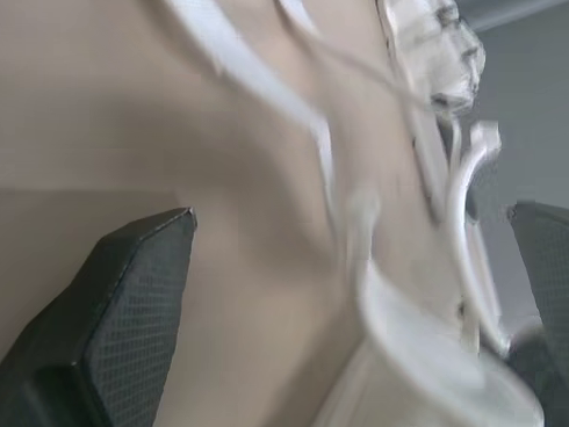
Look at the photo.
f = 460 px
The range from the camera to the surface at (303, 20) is 19 centimetres.
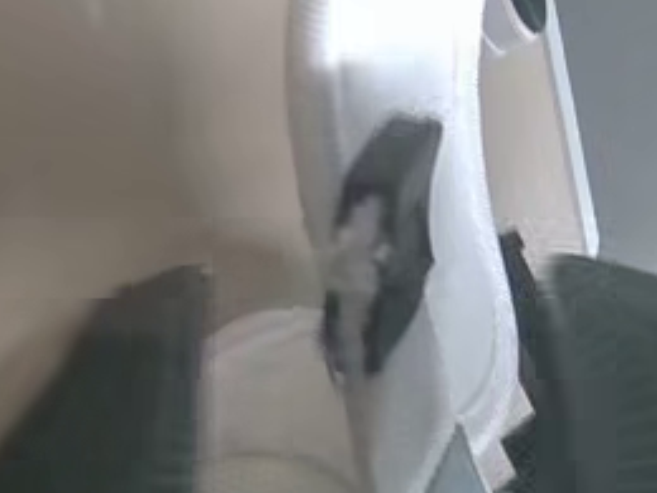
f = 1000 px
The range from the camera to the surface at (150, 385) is 7 centimetres.
